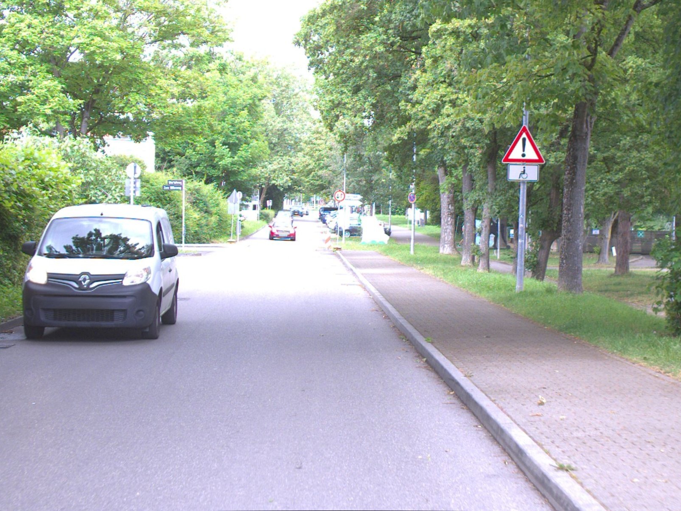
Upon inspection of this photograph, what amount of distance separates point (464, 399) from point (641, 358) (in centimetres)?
314

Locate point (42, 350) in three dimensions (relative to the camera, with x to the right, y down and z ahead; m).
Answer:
(-3.63, 1.15, 17.75)

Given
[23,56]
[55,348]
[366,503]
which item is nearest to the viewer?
[366,503]

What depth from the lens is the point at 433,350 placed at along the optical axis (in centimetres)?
1700

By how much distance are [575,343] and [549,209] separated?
21137 millimetres

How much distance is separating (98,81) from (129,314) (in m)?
39.3

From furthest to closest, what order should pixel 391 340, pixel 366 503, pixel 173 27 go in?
pixel 173 27 → pixel 391 340 → pixel 366 503

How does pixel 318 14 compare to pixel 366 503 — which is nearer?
pixel 366 503

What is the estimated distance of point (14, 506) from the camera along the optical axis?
314 inches

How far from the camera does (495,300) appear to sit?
89.1 ft

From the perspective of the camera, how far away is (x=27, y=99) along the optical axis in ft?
197

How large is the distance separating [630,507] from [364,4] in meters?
34.6

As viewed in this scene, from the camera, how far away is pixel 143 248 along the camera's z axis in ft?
69.6

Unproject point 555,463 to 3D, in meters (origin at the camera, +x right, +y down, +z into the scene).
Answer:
(1.29, 1.24, 8.80)

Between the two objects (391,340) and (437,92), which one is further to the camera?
(437,92)

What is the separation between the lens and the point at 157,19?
6011cm

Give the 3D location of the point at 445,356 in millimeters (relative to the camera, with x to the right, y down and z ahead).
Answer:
(1149, 1097, 15995)

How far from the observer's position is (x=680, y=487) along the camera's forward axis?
799 centimetres

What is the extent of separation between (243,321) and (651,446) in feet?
45.9

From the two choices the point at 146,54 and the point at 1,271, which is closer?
the point at 1,271

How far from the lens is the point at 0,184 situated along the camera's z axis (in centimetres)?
2228

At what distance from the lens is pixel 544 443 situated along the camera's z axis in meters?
9.58

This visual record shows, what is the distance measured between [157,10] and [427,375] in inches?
1617
